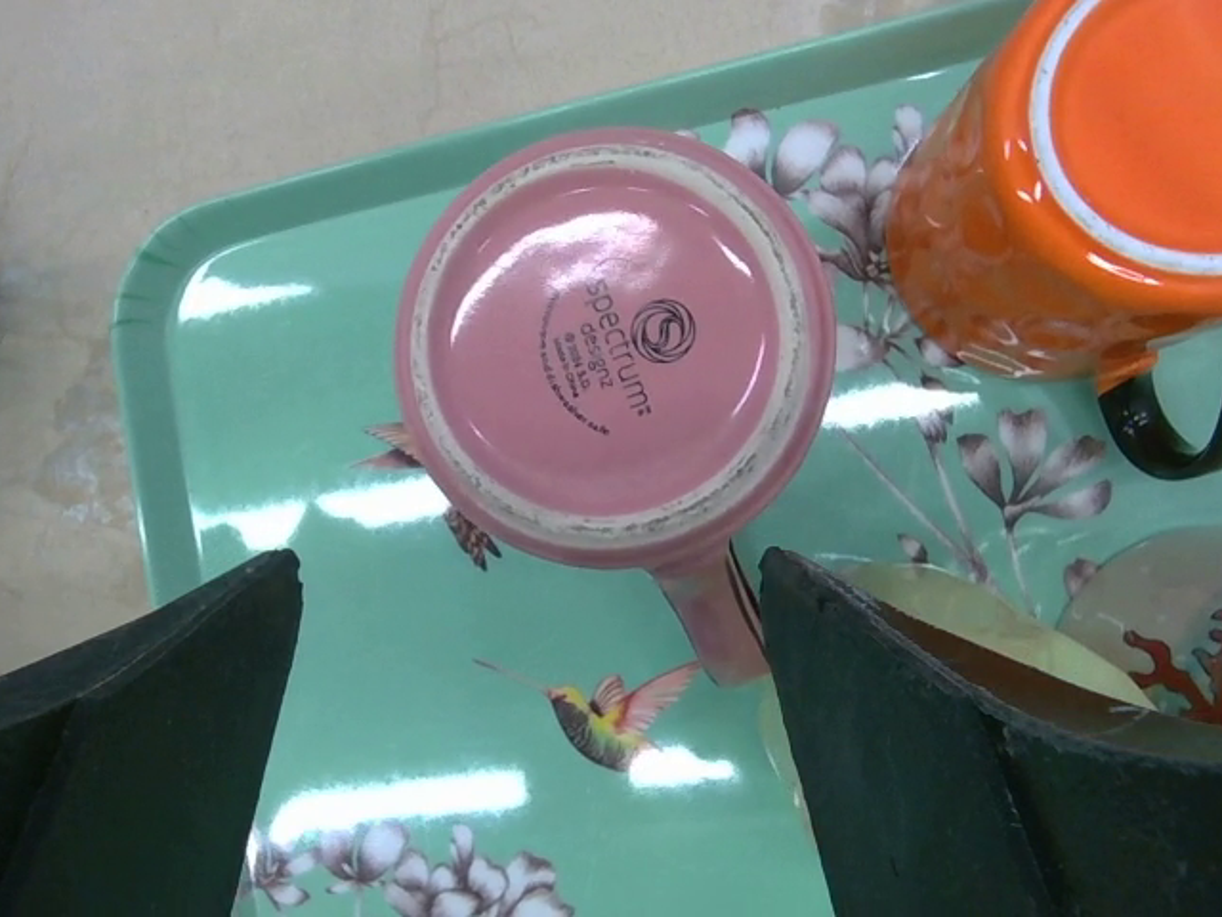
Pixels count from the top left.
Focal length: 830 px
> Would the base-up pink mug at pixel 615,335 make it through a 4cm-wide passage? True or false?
false
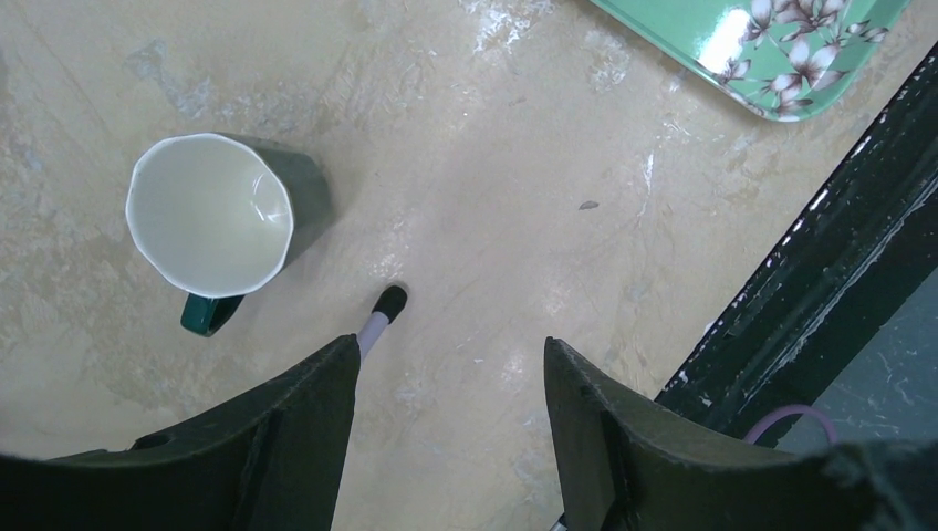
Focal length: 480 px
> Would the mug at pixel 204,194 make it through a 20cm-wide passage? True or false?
true
